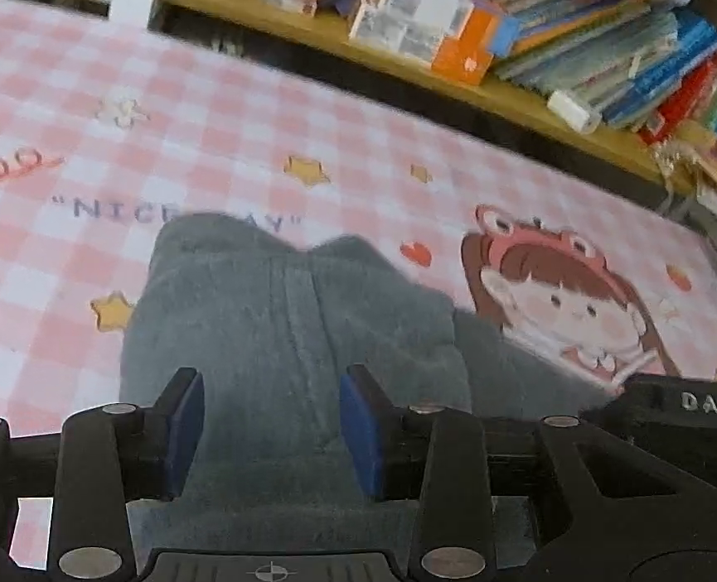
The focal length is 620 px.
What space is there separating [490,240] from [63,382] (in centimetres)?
33.3

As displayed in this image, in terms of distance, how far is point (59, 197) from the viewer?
32.1 centimetres

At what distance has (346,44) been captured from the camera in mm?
552

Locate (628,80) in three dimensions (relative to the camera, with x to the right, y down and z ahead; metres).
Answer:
(0.333, -0.242, 0.663)

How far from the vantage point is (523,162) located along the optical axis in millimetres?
608

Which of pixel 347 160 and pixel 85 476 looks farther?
pixel 347 160

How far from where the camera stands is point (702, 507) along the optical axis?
0.230 feet

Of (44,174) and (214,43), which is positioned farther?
(214,43)

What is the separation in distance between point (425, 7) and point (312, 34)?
0.111 metres

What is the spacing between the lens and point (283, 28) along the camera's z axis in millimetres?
538

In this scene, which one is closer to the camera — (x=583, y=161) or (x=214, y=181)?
(x=214, y=181)

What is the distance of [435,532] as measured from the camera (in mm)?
70

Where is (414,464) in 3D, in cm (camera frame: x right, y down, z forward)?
(1.0, 2.9, 9.9)

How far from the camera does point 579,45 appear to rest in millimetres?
625

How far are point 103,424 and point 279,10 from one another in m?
0.543

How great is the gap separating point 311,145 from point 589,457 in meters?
0.408

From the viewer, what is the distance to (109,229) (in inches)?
12.62

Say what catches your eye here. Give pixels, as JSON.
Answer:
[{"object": "grey fleece garment", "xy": [288, 315]}]
